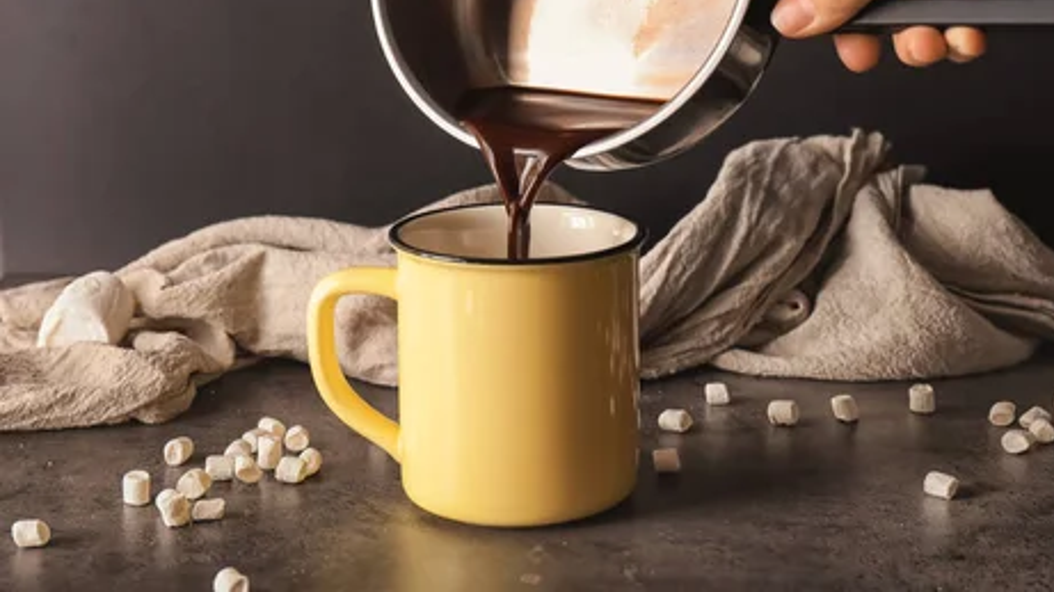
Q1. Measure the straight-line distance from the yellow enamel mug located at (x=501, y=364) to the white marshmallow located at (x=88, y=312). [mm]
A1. 238

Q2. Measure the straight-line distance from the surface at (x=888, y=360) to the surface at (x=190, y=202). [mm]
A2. 357

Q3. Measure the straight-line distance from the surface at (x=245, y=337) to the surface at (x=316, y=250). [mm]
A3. 58

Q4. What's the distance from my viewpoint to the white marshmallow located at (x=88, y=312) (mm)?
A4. 1004

